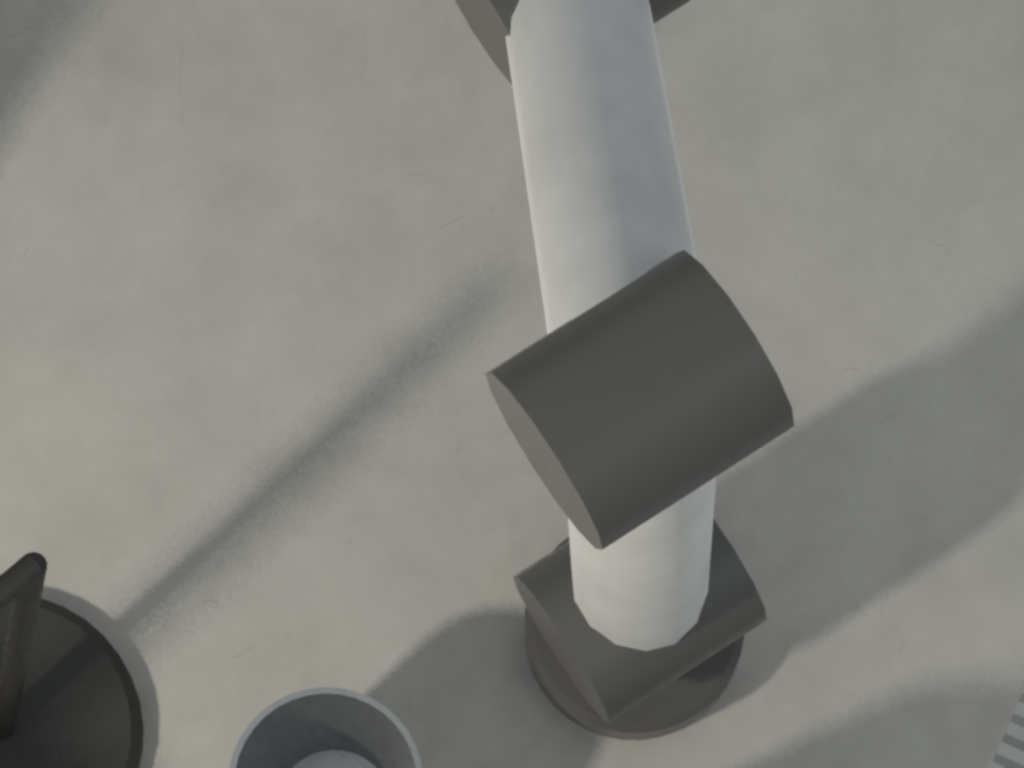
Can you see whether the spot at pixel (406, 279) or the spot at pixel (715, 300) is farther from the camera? spot at pixel (406, 279)
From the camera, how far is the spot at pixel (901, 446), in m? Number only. 2.02
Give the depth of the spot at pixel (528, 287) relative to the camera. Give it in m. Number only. 2.04
